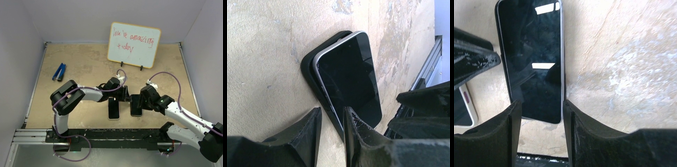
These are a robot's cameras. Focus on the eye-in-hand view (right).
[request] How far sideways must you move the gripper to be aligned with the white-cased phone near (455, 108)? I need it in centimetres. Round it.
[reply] left by 14 cm
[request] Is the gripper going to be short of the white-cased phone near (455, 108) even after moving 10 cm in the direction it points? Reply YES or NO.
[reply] NO
